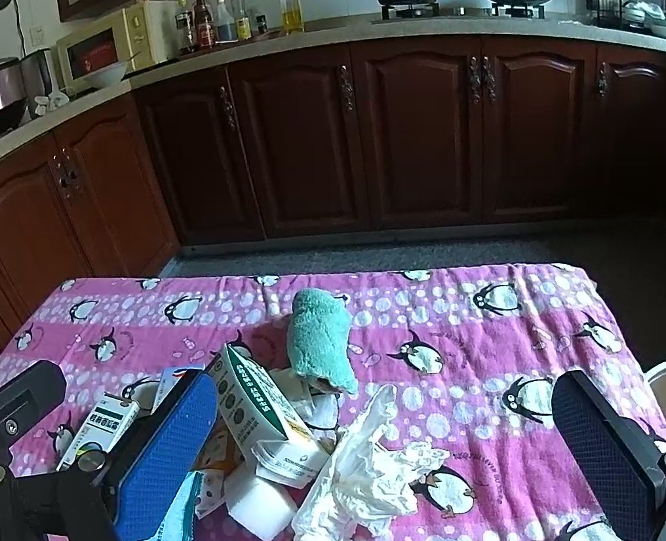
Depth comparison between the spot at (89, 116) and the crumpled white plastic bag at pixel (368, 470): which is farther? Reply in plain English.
The spot at (89, 116), it's more distant.
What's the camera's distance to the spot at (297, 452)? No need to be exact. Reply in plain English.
Roughly 0.24 meters from the viewpoint.
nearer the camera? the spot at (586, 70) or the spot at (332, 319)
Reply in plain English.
Closer: the spot at (332, 319)
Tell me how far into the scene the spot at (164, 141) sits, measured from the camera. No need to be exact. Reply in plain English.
Maybe 1.35 meters.
